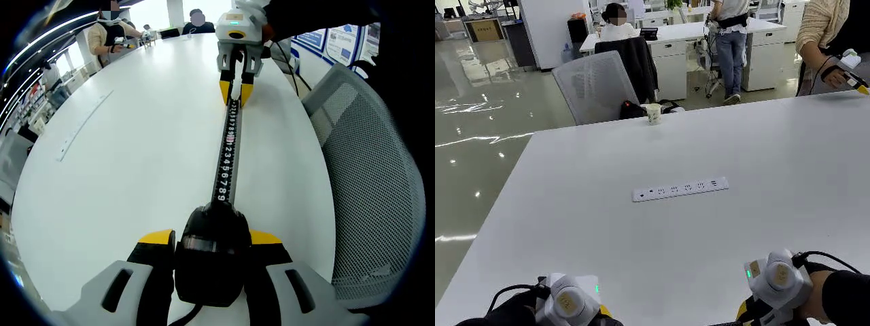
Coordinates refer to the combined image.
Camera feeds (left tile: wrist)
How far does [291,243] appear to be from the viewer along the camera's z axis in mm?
141

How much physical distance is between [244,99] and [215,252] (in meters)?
0.256

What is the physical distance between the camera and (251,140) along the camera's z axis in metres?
0.224

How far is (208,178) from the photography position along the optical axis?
190mm

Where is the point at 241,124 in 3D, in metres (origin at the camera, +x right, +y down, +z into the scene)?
(0.046, -0.070, 0.241)

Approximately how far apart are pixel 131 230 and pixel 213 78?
395 mm

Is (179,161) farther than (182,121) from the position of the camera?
No

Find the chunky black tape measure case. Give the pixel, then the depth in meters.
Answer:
(209, 272), 0.064 meters

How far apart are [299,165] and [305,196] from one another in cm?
5.2

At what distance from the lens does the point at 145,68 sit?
0.457 m

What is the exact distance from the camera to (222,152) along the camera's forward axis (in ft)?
0.671

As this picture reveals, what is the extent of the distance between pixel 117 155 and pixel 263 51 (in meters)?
0.329

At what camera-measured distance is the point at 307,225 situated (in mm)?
151

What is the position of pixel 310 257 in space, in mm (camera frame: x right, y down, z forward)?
(125, 122, 127)

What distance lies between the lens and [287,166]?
19.9cm

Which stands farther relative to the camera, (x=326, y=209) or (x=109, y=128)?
(x=109, y=128)

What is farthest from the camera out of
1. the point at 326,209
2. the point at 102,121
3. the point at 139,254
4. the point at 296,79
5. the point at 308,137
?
the point at 296,79

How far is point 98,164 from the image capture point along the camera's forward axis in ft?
0.670
